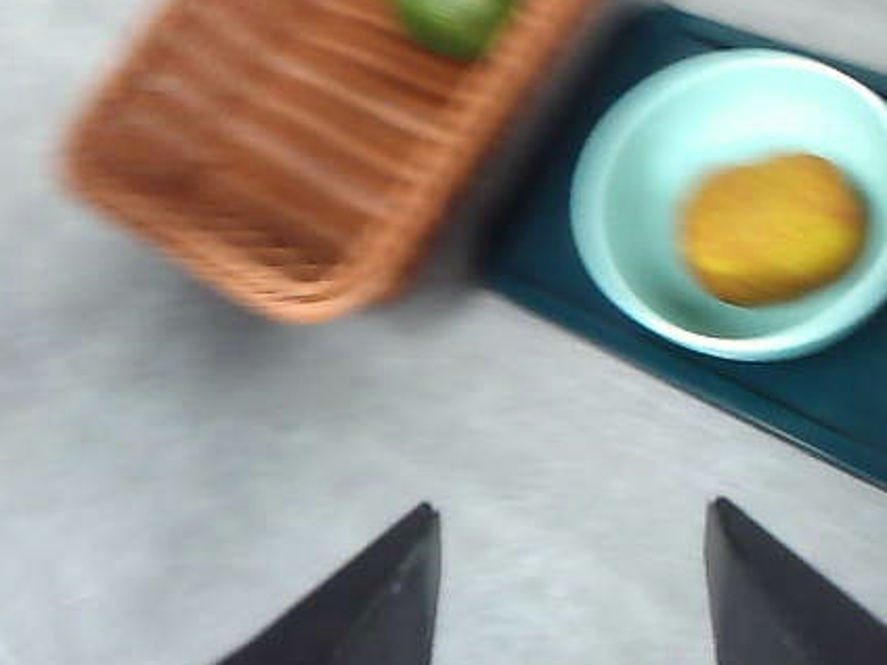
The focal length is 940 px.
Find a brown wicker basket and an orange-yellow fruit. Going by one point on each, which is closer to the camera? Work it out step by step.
Brown wicker basket: at (273, 135), depth ≈ 48.2 cm
Orange-yellow fruit: at (776, 225), depth ≈ 34.5 cm
Comparison: 34.5 < 48.2
Closer: orange-yellow fruit
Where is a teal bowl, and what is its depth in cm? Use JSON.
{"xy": [734, 108], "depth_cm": 38.0}
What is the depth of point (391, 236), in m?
0.37
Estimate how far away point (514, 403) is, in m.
0.40
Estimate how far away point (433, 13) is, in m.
0.42
